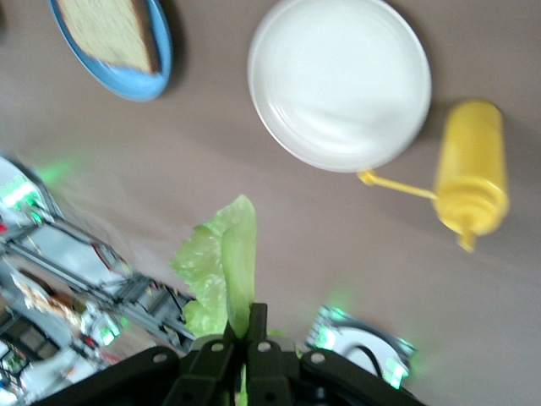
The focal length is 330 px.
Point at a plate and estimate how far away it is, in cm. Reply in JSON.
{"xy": [341, 88], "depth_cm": 36.9}
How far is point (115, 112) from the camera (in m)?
0.582
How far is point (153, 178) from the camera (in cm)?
66.2
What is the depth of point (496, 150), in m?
0.262
